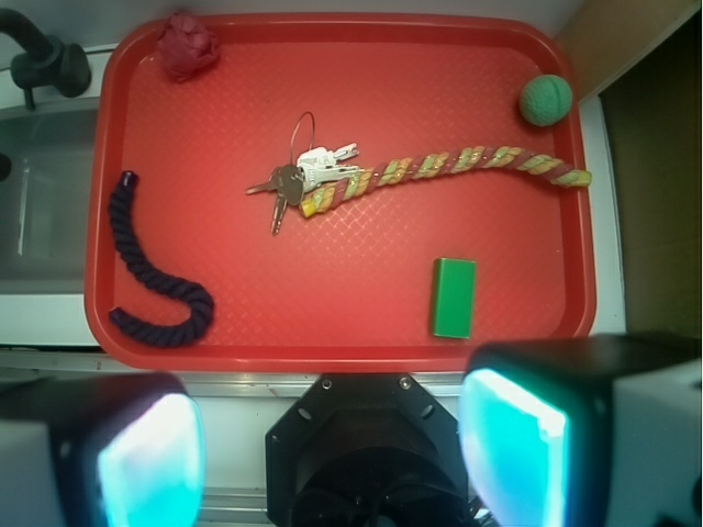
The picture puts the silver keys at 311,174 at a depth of 28.0 centimeters.
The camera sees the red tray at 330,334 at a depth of 27.9 centimeters.
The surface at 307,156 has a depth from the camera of 28.2 centimeters.
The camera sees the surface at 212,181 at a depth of 28.9 centimeters.
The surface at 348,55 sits 29.9 centimeters from the camera.
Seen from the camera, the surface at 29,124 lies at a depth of 30.0 centimeters.
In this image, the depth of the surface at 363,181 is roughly 27.8 centimeters.
